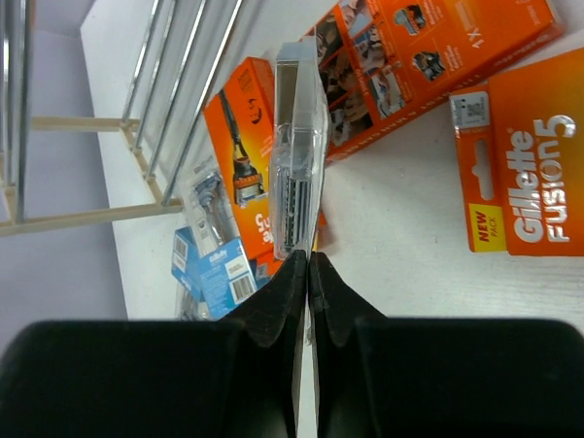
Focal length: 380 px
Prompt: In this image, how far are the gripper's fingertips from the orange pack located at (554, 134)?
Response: 5.6 in

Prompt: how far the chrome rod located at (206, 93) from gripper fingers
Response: 13.8 in

